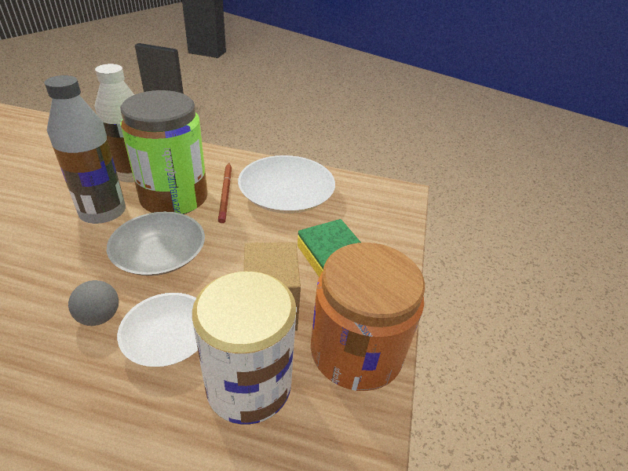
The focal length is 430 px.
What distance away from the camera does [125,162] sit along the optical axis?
572 mm

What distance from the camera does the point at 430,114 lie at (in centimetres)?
271.4

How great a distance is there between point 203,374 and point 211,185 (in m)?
0.330

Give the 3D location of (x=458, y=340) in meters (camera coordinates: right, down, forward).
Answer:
(0.476, 0.345, 1.410)

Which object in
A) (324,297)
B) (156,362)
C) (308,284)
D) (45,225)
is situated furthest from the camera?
(45,225)

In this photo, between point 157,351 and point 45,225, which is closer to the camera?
point 157,351

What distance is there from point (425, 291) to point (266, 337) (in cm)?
135.7

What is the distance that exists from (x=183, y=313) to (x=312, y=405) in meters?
0.156

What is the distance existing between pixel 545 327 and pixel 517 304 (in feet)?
0.384

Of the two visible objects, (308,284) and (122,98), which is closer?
(308,284)

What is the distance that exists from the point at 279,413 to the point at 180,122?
31.9cm

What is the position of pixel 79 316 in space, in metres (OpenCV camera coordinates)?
(-0.212, 0.074, 0.389)

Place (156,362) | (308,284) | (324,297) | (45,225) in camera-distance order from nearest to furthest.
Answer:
(324,297) < (156,362) < (308,284) < (45,225)

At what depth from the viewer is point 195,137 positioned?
49.8 centimetres

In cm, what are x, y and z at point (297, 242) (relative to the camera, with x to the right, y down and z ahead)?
(-1.9, 0.8, 51.1)

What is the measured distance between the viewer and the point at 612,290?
64.34 inches

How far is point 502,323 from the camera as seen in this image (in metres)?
1.475

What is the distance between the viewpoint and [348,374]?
36.2 cm

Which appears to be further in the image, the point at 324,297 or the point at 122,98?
the point at 122,98

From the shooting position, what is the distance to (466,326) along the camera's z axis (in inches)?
57.25

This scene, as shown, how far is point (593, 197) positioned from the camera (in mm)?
2117

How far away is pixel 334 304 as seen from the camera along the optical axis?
1.076ft

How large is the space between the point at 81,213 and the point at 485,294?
141.5cm
